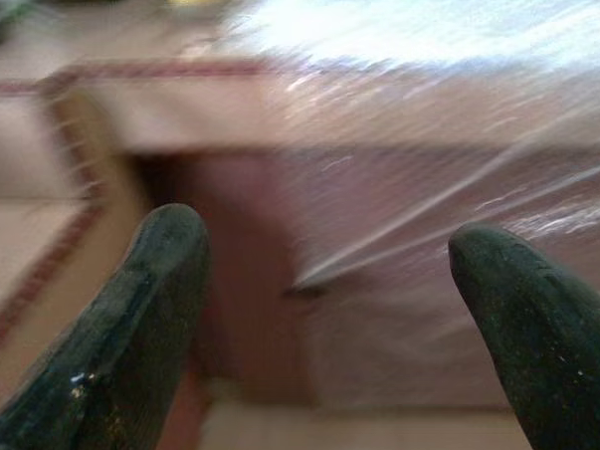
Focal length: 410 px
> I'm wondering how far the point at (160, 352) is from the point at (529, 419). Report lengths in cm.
about 6.8 centimetres
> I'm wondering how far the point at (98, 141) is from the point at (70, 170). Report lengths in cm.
about 3.7 centimetres
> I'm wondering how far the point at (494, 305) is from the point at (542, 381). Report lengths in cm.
about 1.8 centimetres
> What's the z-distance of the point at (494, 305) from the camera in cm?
about 8.2 centimetres
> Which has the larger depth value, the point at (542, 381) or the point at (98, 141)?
the point at (98, 141)
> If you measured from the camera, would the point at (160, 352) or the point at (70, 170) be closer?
the point at (160, 352)
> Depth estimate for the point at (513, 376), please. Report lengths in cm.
about 7.6 centimetres
